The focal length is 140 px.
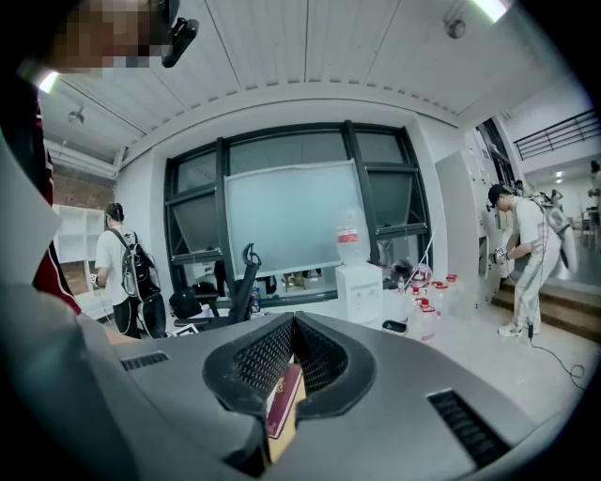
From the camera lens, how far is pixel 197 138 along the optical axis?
1.367 meters

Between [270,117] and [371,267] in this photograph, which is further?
[270,117]

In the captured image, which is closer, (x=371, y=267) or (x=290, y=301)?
(x=371, y=267)

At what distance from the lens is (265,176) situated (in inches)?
62.21

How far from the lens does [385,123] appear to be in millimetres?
1466

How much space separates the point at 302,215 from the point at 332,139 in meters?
1.169

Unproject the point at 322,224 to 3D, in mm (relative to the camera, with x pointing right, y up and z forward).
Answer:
(286, 227, 1608)

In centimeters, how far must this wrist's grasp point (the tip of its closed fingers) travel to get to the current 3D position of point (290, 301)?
160.7

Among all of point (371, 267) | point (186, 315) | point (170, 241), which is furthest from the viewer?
point (170, 241)

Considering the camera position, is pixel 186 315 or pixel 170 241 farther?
pixel 170 241

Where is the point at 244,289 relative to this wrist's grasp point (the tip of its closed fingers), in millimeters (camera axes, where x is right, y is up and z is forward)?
(-361, -266, 828)

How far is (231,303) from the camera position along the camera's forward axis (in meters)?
1.581

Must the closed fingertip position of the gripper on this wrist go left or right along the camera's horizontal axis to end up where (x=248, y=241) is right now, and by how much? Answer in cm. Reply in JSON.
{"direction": "left", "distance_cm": 56.6}

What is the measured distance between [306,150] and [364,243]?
55.84 inches

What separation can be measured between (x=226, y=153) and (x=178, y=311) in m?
2.080

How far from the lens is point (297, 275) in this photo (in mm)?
1696

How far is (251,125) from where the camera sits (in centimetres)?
140.7

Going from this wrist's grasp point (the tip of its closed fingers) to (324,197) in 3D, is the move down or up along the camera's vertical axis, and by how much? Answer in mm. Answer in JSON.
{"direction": "up", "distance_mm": 589}

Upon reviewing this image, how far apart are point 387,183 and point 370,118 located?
3.023ft

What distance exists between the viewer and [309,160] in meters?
1.664

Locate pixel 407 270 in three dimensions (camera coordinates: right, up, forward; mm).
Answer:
(1472, -352, 1630)

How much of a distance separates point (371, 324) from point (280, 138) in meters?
2.290

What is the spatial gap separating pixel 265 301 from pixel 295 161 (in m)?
1.773

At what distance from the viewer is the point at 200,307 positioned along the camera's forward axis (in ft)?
4.803

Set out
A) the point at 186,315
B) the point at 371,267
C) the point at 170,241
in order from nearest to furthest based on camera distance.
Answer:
1. the point at 371,267
2. the point at 186,315
3. the point at 170,241

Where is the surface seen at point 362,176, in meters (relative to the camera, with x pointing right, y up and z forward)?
(0.758, 0.787, 1.481)

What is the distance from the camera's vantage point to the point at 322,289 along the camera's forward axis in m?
1.718
